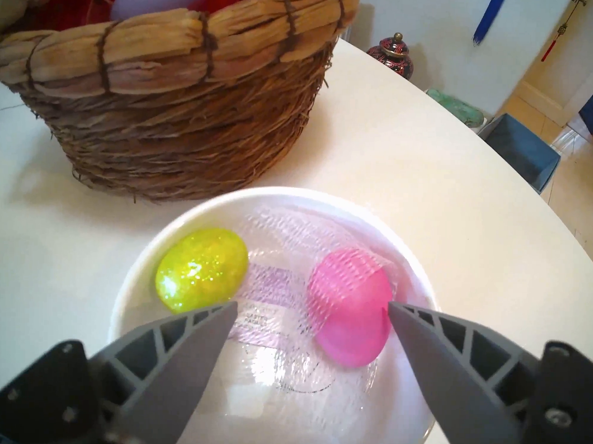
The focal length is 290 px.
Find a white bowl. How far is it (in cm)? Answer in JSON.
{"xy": [124, 306], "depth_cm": 10.7}
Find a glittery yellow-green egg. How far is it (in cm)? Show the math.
Location: (202, 281)
Opposite edges: (154, 279), (248, 256)
Size in pixels = √((248 - 154)² + (279 - 256)²) = 97 px
Actual size ≈ 4.1 cm
Depth = focal length · actual size / size in pixels = 290 · 4.1 / 97 = 12.3 cm
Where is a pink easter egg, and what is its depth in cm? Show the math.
Location: (349, 306)
Opposite edges: (349, 247), (349, 368)
Size in pixels = 368 - 247 = 121 px
Actual size ≈ 5.6 cm
Depth = focal length · actual size / size in pixels = 290 · 5.6 / 121 = 13.4 cm
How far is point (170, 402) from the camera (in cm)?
7.2
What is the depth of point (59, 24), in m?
0.135
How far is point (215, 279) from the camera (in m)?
0.120
